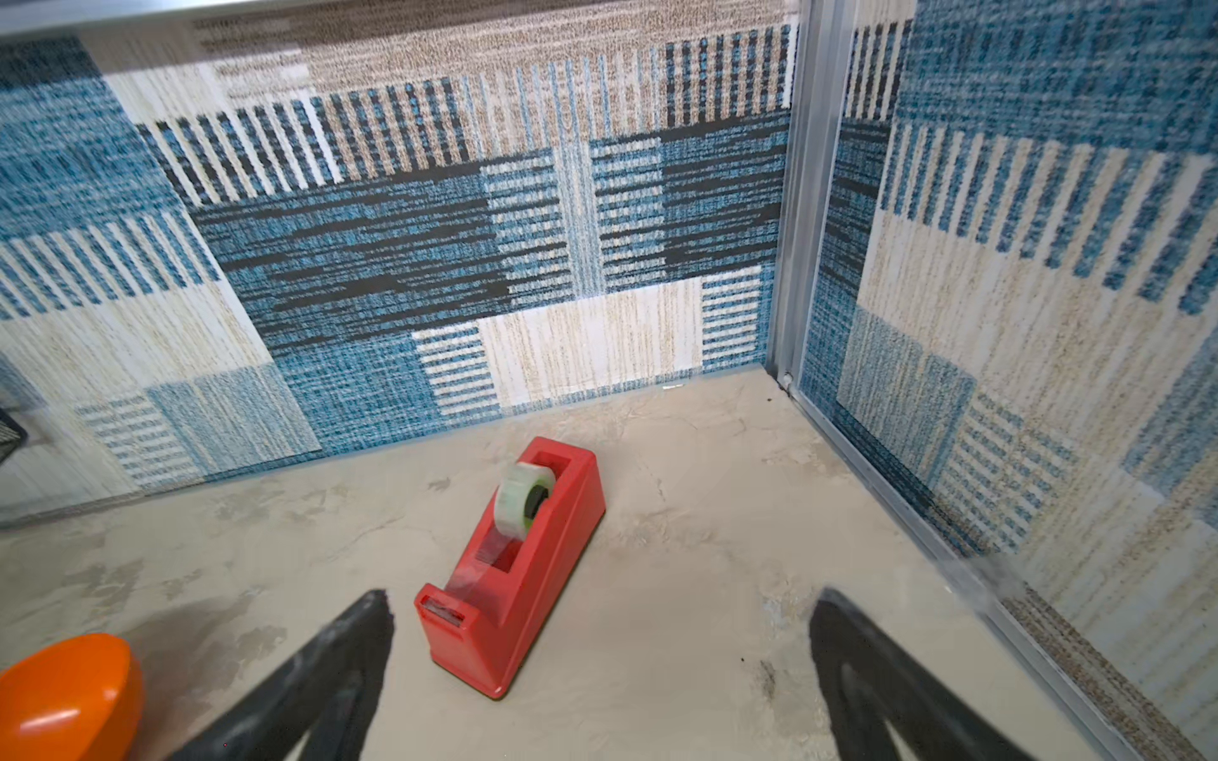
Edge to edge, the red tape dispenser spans three inches.
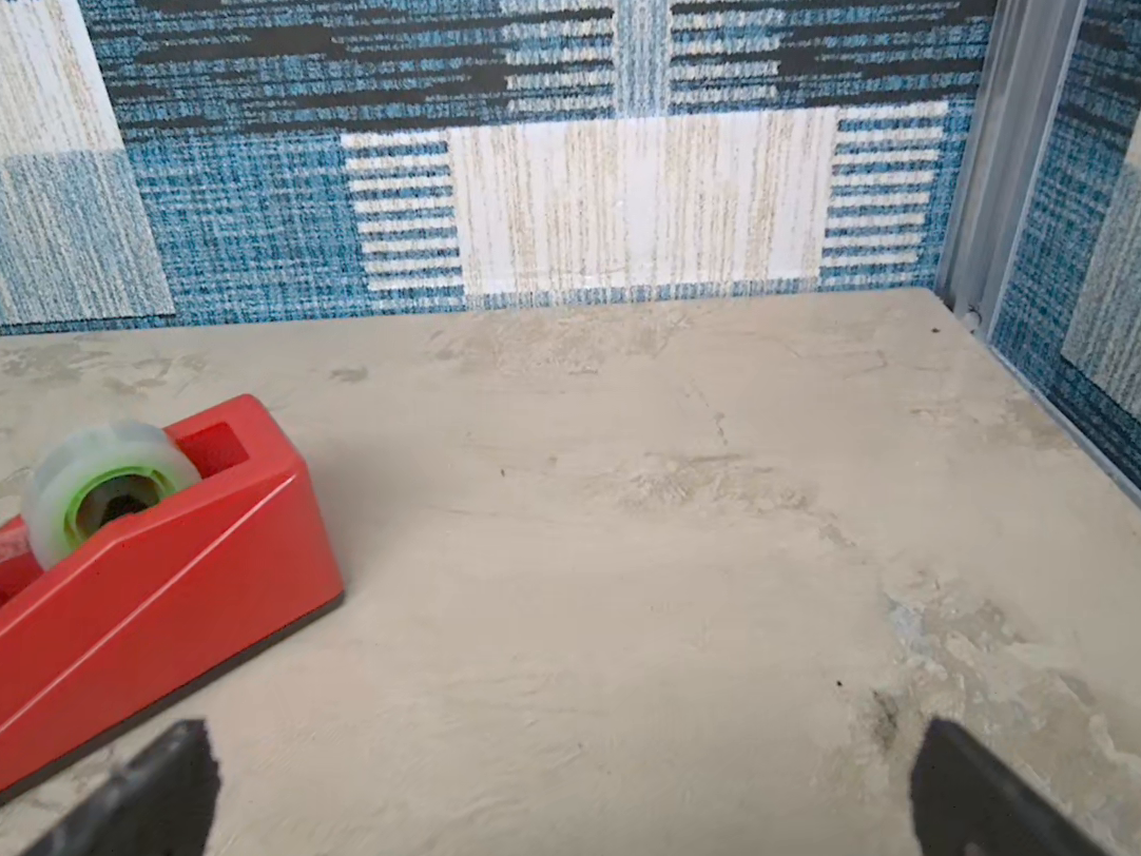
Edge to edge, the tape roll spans one inch.
